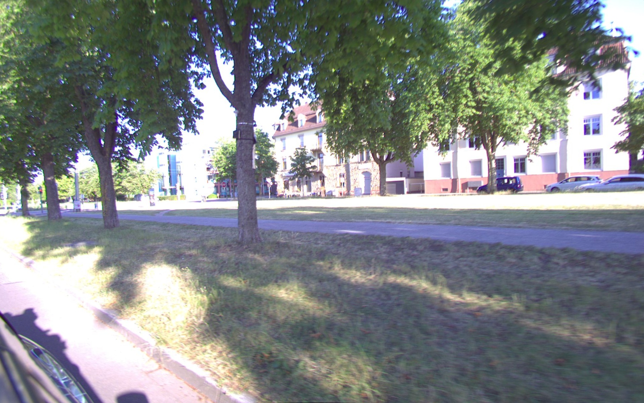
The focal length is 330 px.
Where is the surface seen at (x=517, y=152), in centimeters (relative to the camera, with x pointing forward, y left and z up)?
(3685, -2204, 506)

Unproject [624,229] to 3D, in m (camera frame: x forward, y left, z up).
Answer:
(7.35, -6.75, -0.61)

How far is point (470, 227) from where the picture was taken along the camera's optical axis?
850 cm

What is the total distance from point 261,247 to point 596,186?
2888 centimetres

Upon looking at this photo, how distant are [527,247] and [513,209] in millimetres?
10806

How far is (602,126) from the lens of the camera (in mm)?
32136

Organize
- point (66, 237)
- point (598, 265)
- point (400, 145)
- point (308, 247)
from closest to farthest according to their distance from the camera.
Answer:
point (598, 265) < point (308, 247) < point (66, 237) < point (400, 145)

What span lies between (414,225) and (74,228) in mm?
15963

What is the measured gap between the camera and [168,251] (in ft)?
25.9

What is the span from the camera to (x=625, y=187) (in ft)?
78.7

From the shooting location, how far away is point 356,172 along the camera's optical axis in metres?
51.1

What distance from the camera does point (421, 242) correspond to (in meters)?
6.61

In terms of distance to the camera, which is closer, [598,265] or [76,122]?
[598,265]

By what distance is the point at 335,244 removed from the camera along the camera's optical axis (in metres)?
7.27

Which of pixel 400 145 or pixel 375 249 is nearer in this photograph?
pixel 375 249

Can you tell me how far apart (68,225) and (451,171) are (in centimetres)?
3877

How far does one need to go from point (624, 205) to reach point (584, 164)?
23353 millimetres

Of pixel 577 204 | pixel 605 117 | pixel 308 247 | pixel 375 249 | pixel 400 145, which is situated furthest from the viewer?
pixel 605 117

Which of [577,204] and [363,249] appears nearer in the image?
[363,249]

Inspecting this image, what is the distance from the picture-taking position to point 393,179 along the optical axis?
51.0m

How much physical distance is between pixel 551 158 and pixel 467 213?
28.0 metres

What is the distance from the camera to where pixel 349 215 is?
15.8 metres

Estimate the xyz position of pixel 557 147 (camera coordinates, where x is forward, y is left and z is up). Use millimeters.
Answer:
(34401, -24768, 5255)
